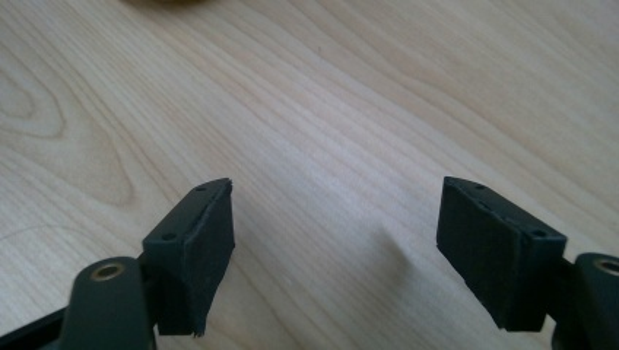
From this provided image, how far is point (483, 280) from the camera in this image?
76 mm

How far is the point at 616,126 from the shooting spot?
0.165 metres

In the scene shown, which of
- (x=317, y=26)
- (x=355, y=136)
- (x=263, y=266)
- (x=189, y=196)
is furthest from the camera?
(x=317, y=26)

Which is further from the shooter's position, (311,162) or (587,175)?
(587,175)

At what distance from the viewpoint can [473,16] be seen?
0.180 m

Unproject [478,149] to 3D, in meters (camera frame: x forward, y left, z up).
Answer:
(0.144, -0.077, 0.012)

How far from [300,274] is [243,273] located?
19mm

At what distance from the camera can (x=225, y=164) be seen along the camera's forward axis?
121 mm

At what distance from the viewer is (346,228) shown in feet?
0.390

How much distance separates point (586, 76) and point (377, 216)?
0.157 m

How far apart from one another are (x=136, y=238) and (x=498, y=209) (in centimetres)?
10.8

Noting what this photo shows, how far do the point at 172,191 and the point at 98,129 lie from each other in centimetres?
3.8

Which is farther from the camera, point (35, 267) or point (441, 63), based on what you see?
point (441, 63)

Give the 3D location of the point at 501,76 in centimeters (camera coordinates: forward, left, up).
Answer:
(16.5, -10.1, 5.2)

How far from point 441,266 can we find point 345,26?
121 millimetres

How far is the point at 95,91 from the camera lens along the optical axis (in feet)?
0.405

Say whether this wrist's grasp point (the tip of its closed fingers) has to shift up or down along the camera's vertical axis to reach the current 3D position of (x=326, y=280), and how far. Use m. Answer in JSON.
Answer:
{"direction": "down", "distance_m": 0.028}

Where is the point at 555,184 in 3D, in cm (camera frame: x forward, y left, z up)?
(14.4, -11.3, -0.4)

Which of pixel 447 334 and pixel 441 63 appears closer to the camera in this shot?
pixel 447 334

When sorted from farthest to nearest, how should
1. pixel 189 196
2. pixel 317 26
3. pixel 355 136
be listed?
1. pixel 317 26
2. pixel 355 136
3. pixel 189 196

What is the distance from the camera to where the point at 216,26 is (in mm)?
146

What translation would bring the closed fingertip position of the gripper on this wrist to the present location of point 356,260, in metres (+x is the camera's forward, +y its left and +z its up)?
(0.003, -0.009, -0.022)

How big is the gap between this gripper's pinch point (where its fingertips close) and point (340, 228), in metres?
0.013

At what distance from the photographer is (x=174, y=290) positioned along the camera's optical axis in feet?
0.212

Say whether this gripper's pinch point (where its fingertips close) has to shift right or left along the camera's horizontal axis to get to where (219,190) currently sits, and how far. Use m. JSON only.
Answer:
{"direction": "left", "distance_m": 0.033}

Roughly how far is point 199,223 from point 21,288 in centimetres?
7.0

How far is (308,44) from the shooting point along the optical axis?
15.1 cm
